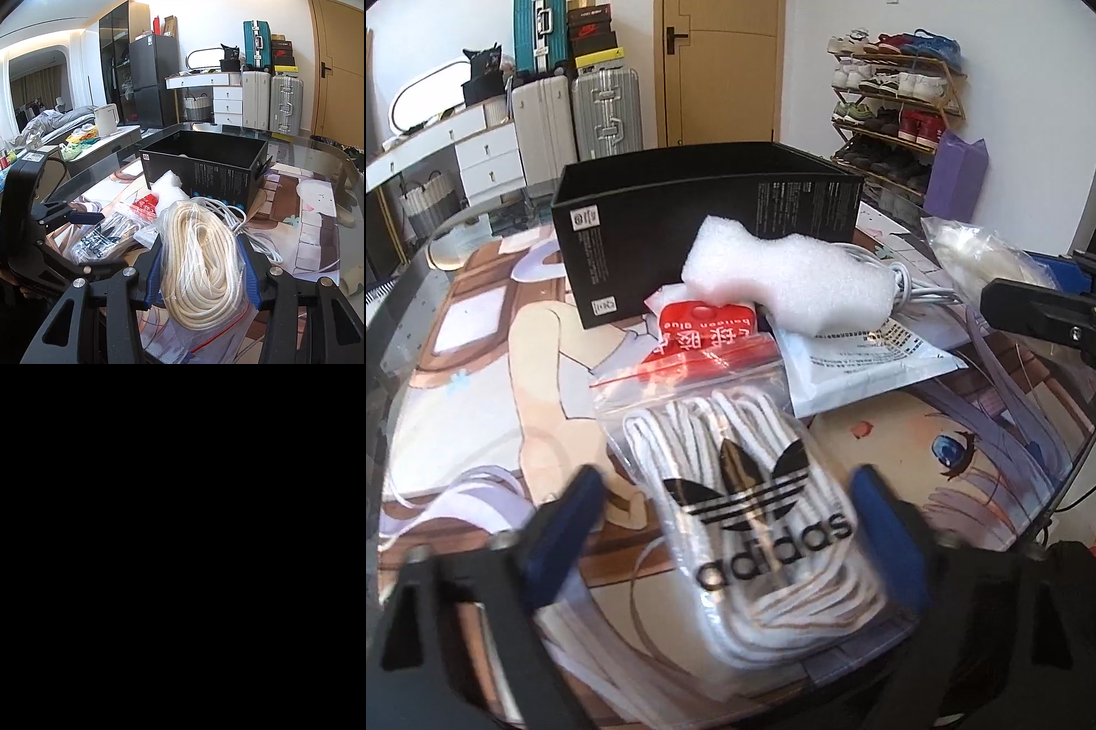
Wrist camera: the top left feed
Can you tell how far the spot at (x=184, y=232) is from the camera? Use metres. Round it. 0.1 m
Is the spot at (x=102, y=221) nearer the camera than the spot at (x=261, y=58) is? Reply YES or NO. YES
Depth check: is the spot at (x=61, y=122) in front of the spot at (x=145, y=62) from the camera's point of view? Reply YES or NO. YES
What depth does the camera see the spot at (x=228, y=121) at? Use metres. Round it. 2.0 m
